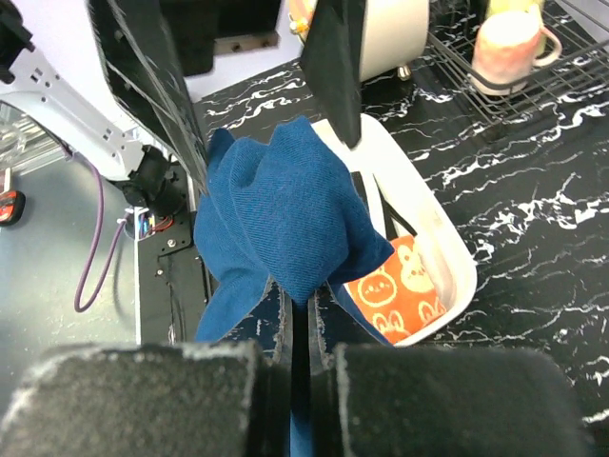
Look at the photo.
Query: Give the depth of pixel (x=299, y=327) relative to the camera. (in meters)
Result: 0.095 meters
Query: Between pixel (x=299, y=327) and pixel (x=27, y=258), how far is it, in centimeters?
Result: 86.7 centimeters
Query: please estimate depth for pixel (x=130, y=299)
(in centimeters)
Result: 64.2 centimeters
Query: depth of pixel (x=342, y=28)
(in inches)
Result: 7.8 inches
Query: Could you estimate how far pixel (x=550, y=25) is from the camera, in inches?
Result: 25.7 inches
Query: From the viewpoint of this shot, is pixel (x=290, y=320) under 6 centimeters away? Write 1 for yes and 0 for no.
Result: 0
